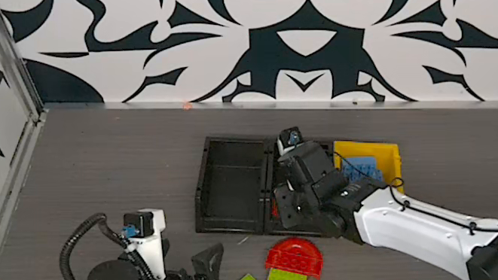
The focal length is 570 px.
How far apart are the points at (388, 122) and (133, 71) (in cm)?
56.5
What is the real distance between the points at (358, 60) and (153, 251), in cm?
65.2
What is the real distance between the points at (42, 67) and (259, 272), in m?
0.653
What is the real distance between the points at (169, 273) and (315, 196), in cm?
21.6
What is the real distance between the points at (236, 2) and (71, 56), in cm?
37.1
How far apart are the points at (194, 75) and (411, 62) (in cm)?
46.5
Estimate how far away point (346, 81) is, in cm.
125.3
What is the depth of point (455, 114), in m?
1.259
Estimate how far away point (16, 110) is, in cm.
124.2
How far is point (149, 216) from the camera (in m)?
0.739
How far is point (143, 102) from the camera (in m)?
1.279
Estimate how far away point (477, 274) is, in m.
0.544
